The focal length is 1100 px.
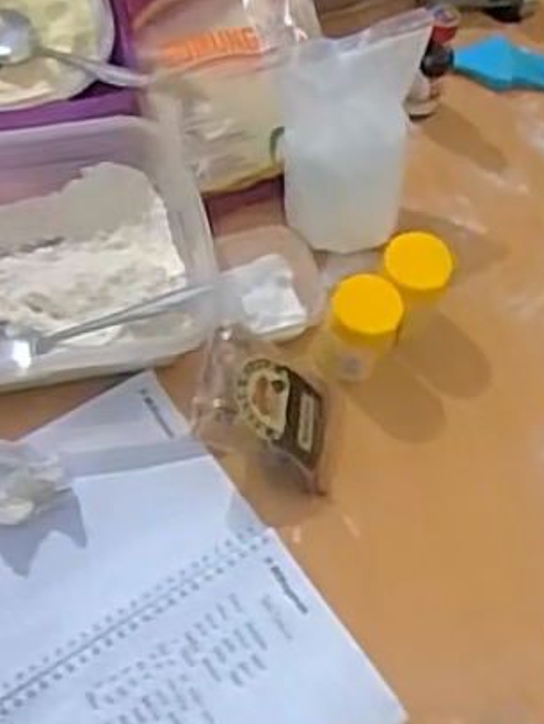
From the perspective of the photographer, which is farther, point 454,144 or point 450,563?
point 454,144

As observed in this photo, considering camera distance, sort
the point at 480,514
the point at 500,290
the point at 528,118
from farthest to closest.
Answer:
the point at 528,118 > the point at 500,290 > the point at 480,514

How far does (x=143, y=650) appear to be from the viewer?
2.011ft

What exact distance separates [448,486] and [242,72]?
30.7 cm

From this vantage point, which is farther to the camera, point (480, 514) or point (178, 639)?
point (480, 514)

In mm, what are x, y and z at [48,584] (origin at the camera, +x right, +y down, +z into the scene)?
(-130, 129, 626)

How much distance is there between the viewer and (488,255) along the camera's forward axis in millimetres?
787

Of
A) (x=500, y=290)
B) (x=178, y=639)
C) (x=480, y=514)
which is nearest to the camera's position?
(x=178, y=639)

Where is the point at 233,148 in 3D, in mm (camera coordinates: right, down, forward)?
(-27, -144, 740)

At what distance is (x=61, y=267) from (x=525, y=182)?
0.351m

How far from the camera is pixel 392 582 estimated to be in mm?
661

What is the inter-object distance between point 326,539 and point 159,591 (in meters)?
0.107

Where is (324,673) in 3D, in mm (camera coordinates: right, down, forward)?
(29, 176, 621)

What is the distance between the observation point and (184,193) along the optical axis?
29.40 inches

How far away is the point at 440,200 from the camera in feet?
2.602

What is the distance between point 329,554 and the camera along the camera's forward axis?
0.663 metres

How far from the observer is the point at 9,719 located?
586 mm

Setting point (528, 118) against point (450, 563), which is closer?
point (450, 563)

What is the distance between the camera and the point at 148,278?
2.317ft

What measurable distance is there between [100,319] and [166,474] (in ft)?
0.353

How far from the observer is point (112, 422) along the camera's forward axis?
0.684 m

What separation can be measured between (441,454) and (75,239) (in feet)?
0.932

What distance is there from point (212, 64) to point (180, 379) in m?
0.218
